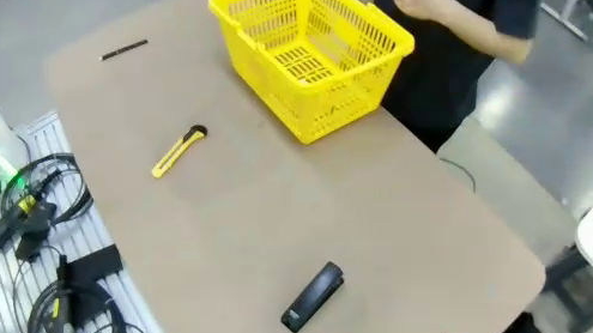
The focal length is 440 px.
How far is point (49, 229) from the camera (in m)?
0.860
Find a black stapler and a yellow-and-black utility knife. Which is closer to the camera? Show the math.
Black stapler: pixel (313, 297), depth ≈ 62.9 cm
Yellow-and-black utility knife: pixel (180, 151), depth ≈ 80.2 cm
Depths: 62.9 < 80.2
Answer: black stapler
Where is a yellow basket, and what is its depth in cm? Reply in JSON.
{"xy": [308, 47], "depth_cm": 96.8}
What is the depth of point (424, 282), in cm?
70.2
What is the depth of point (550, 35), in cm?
268.8
